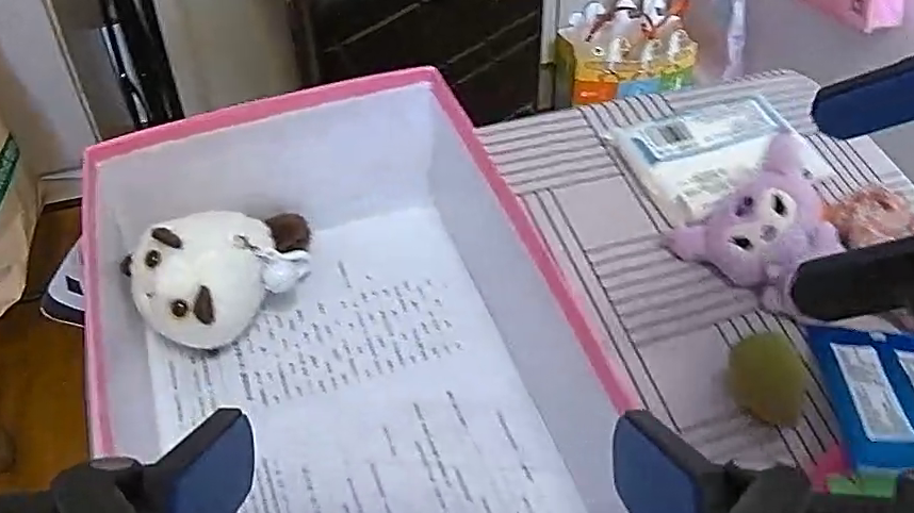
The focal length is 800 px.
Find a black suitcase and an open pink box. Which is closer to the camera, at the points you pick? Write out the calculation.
Black suitcase: at (422, 10), depth ≈ 102.7 cm
Open pink box: at (305, 105), depth ≈ 43.3 cm
Comparison: 43.3 < 102.7
Closer to the camera: open pink box
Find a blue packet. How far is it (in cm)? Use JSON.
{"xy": [896, 398], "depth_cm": 36.8}
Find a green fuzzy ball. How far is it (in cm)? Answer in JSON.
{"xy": [768, 377], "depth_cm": 38.8}
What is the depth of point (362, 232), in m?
0.499
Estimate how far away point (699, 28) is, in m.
1.399
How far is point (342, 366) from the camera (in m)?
0.433
